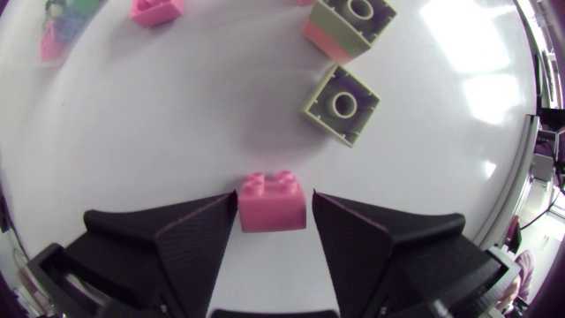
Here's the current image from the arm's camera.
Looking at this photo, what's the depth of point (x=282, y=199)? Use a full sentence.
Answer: From where the picture was taken, point (x=282, y=199) is about 89 mm away.
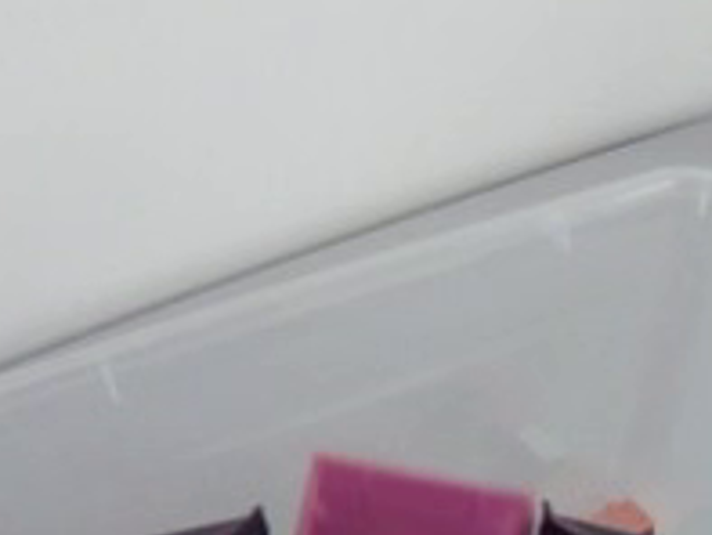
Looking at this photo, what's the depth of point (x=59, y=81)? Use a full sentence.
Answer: From where the picture was taken, point (x=59, y=81) is about 410 mm away.
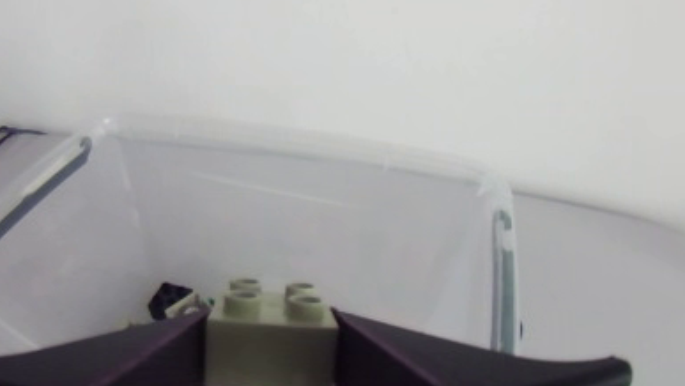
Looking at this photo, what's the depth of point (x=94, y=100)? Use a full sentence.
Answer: From where the picture was taken, point (x=94, y=100) is about 559 mm away.
